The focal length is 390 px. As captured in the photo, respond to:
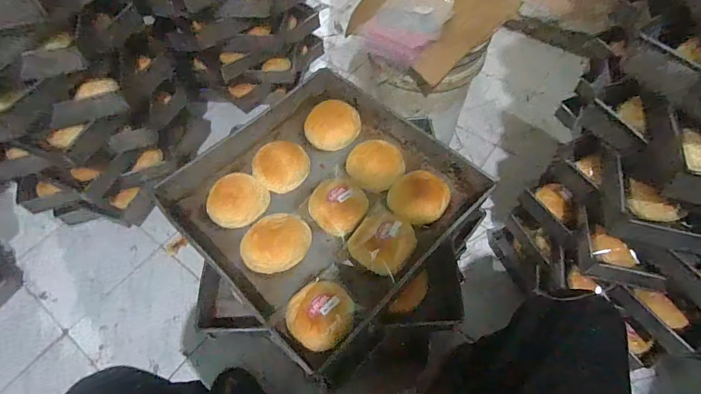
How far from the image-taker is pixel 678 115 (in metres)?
0.523

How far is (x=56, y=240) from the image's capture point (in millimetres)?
1091

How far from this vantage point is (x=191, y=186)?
667 mm

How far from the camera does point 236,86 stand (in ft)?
4.022

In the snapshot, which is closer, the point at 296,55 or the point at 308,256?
the point at 308,256

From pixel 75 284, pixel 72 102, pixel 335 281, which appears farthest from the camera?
pixel 75 284

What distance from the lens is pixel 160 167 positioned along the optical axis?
1082 mm

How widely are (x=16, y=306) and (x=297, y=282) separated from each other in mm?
851

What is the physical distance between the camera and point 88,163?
0.922 meters

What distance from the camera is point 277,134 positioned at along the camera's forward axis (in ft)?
2.449

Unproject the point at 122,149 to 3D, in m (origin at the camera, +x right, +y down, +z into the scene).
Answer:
(-0.576, -0.119, 0.975)

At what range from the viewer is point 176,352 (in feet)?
3.008

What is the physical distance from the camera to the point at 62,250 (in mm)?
1069

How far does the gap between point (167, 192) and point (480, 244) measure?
78.2 cm

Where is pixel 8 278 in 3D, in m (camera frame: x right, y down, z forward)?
(-0.891, 0.211, 1.006)

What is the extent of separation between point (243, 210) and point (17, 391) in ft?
2.431

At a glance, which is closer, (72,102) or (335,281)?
(335,281)

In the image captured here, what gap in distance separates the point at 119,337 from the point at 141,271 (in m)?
0.174

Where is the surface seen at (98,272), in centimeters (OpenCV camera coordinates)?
(-67.4, 20.2, 103.5)

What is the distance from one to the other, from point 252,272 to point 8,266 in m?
0.859

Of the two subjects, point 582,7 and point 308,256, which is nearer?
point 308,256

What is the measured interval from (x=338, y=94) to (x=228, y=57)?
575mm

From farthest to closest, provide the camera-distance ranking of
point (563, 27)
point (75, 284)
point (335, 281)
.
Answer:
point (563, 27), point (75, 284), point (335, 281)
